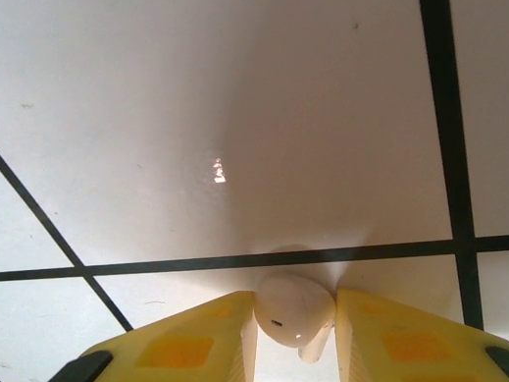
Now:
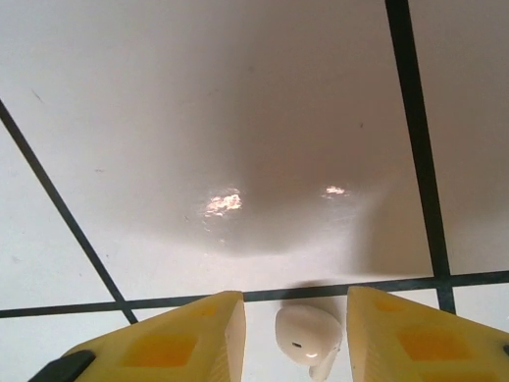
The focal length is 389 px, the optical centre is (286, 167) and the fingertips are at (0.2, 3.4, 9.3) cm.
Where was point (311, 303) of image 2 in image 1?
[299, 272]
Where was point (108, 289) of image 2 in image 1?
[64, 253]
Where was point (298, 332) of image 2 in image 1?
[283, 309]
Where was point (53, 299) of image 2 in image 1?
[7, 263]
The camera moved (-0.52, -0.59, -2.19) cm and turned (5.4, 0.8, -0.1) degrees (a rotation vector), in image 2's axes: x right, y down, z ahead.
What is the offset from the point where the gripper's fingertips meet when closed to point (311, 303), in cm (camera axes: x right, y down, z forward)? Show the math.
Same point in image 1: (299, 272)
Lens distortion: small
With the camera's turn undone = (299, 272) rotated by (-5.4, -0.8, 0.1) degrees = (294, 312)
Parallax in x = 294 - 311 = -17 px
Pixels from centre = 294 - 286 = 8 px
Depth = (focal length * move right - pixels from centre * move ahead) / parallax = (389 * (-0.52) - 8 * (-2.19)) / (-17) = (-202.28 - (-17.52)) / (-17) = -184.76 / (-17) = 10.9 cm
Right of the camera = (x - centre x) * depth / focal length = (311 - 286) * 10.9 / 389 = 0.7 cm
Down from the camera = (y - centre y) * depth / focal length = (303 - 167) * 10.9 / 389 = 3.8 cm
From the fingertips = (right, down, depth) - fingertips = (0.7, 3.8, 10.9) - (0.2, 3.4, 9.3) = (0.5, 0.4, 1.6) cm
Is that point where the fingertips would close? maybe
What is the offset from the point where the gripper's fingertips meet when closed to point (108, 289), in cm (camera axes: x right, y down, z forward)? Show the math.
Same point in image 1: (64, 253)
Lens distortion: small
With the camera's turn undone = (64, 253) rotated by (-5.4, -0.8, 0.1) degrees = (51, 293)
Parallax in x = 51 - 108 = -57 px
Pixels from centre = 51 - 286 = -235 px
Depth = (focal length * move right - pixels from centre * move ahead) / parallax = (389 * (-0.52) - (-235) * (-2.19)) / (-57) = (-202.28 - 514.65) / (-57) = -716.93 / (-57) = 12.6 cm
Right of the camera = (x - centre x) * depth / focal length = (108 - 286) * 12.6 / 389 = -5.8 cm
Down from the camera = (y - centre y) * depth / focal length = (289 - 167) * 12.6 / 389 = 4.0 cm
From the fingertips = (right, down, depth) - fingertips = (-5.8, 4.0, 12.6) - (0.2, 3.4, 9.3) = (-6.0, 0.6, 3.3) cm
Is that point where the fingertips would close? no
